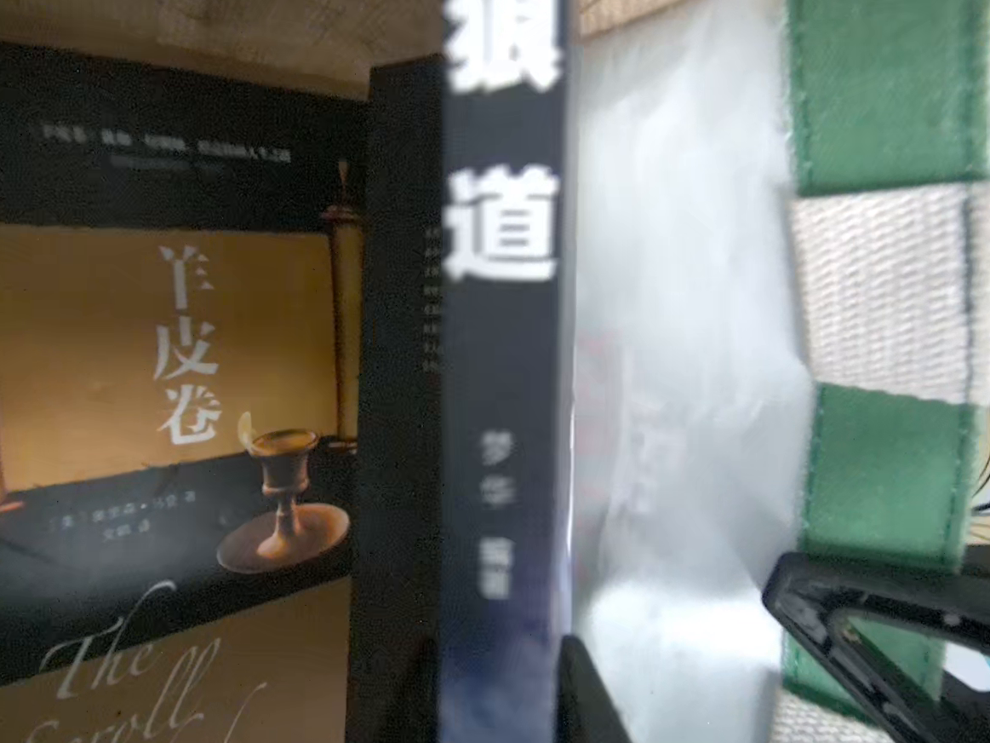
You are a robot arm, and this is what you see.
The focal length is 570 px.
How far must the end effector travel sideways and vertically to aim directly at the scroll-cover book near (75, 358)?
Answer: Left 9.5 cm and up 2.6 cm.
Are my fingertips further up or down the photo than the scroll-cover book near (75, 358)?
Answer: Down.
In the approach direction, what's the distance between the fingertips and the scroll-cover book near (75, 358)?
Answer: 5.1 cm.
